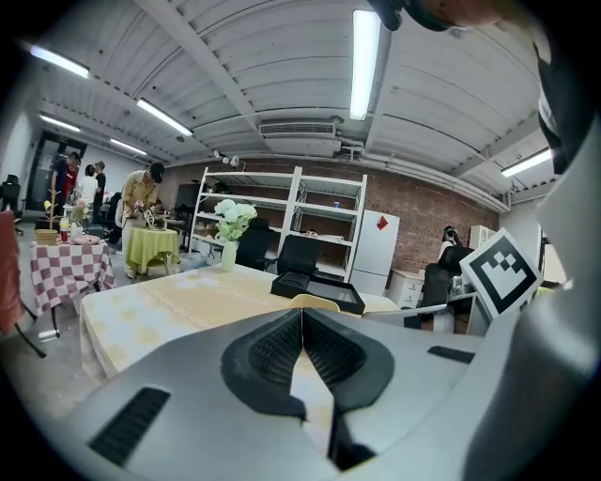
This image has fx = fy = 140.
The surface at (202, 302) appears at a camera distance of 0.29m.
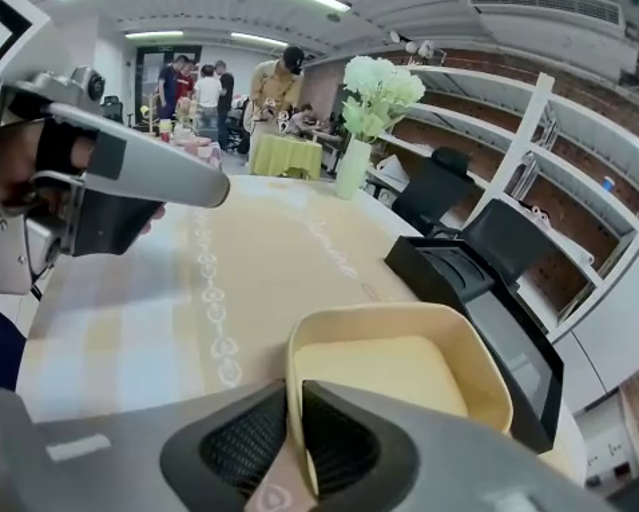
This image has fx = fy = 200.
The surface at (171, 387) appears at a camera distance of 0.09m.
